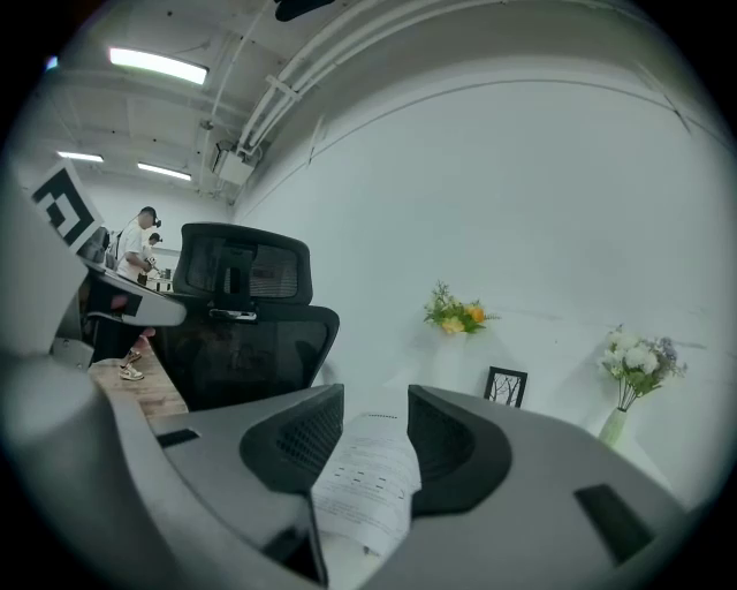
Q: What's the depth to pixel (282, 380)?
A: 480 mm from the camera.
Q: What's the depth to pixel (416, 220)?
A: 628 mm from the camera.
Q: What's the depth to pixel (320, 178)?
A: 1109 mm from the camera.
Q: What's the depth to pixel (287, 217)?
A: 1373 mm from the camera.
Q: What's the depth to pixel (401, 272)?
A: 652 mm from the camera.
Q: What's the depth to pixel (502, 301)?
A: 437 mm from the camera.
